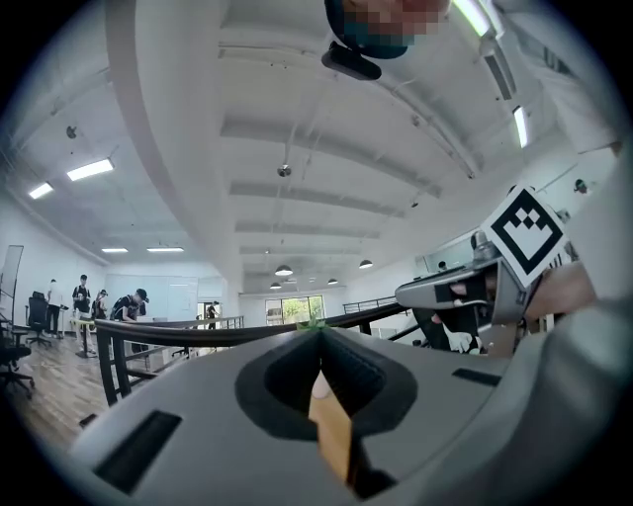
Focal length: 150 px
the spot at pixel (x=216, y=252) distance from lens (centimetres)	270
front-most of the spot at pixel (x=303, y=308), the spot at pixel (x=332, y=199)	spot at pixel (x=332, y=199)
the spot at pixel (x=416, y=214) distance to camera (centimetres)	449
farther from lens, the spot at pixel (x=346, y=193) or the spot at pixel (x=219, y=213)	spot at pixel (x=346, y=193)
camera depth of the spot at pixel (x=305, y=206) (centimetres)	369
the spot at pixel (x=216, y=252) / the spot at pixel (x=303, y=308) distance (centimetres)	403
